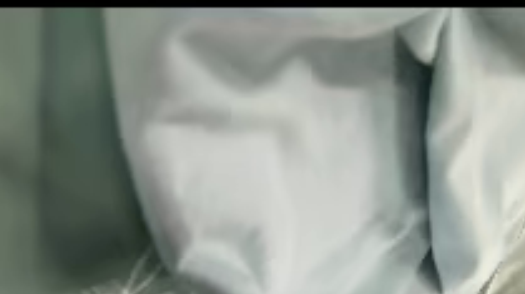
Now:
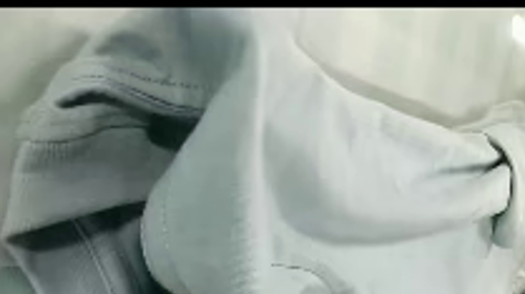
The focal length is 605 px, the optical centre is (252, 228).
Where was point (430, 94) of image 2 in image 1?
out of view
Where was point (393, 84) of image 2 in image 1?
out of view
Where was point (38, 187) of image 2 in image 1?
out of view
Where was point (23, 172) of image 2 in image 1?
out of view
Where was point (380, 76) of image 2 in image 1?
out of view
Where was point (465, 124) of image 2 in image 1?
out of view
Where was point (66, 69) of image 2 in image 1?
out of view
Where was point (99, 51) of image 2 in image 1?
out of view
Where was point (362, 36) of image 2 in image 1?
out of view
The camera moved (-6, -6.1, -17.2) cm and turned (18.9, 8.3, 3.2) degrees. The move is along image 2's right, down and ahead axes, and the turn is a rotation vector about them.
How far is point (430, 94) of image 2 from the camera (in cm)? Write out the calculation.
Same point in image 1: out of view, so can't triangulate
Depth: about 38.7 cm
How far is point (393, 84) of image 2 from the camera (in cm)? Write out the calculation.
Same point in image 1: out of view, so can't triangulate
Depth: about 34.2 cm
